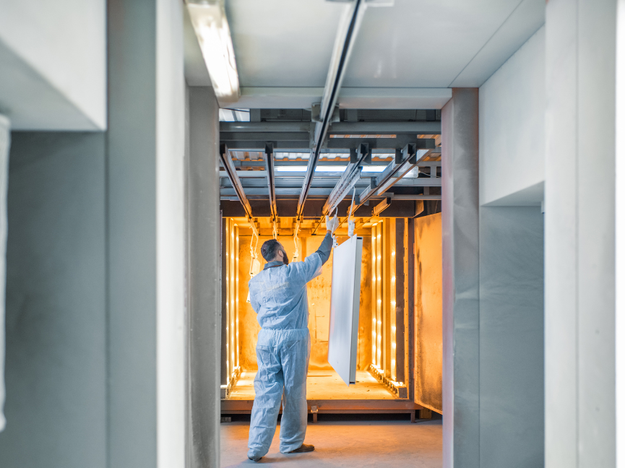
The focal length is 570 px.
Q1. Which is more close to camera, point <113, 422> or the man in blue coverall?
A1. Point <113, 422>.

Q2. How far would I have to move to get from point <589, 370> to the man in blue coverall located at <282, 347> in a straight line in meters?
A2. Approx. 2.62 metres.

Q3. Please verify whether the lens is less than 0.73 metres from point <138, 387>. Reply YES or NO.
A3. NO.

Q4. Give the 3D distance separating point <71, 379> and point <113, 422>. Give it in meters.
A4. Approx. 0.16 metres.

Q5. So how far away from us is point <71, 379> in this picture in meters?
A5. Approx. 1.53 metres.

